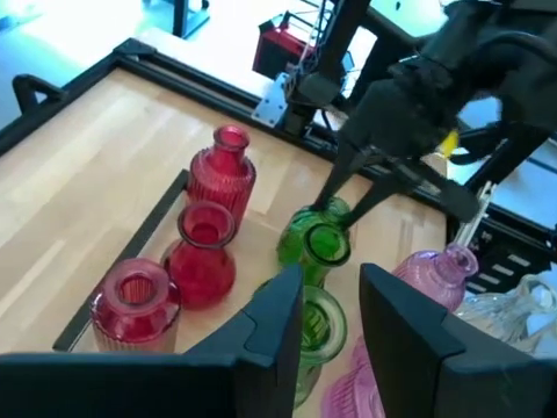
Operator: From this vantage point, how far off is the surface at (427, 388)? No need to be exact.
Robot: 0.06 meters
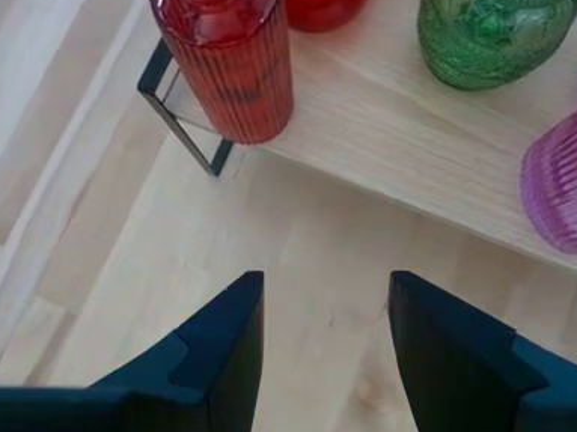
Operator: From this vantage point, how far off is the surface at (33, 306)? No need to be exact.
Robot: 0.42 meters
